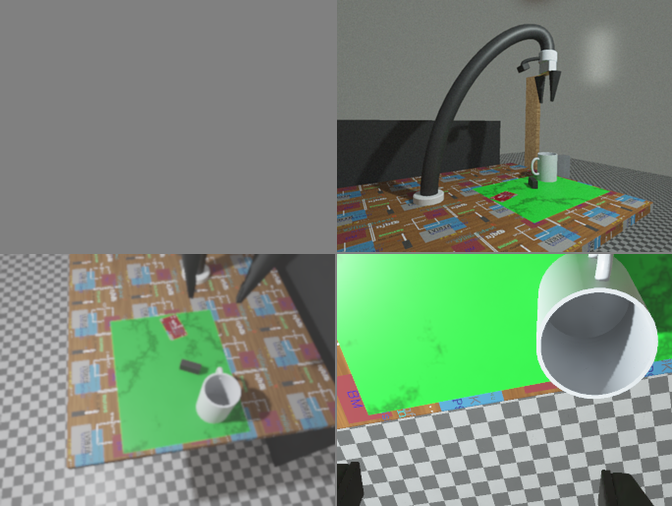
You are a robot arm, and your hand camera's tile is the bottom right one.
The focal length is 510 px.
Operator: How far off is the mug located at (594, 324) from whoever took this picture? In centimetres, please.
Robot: 45.2cm from the camera.
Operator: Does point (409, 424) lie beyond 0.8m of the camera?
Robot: yes
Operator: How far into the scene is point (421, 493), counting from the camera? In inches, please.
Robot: 64.2in or so.
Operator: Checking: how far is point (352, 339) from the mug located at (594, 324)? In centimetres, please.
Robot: 22.5cm or so.
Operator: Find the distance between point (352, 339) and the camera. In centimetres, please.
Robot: About 48.1cm from the camera.
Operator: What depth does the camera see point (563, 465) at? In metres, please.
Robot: I'd say 1.543m.
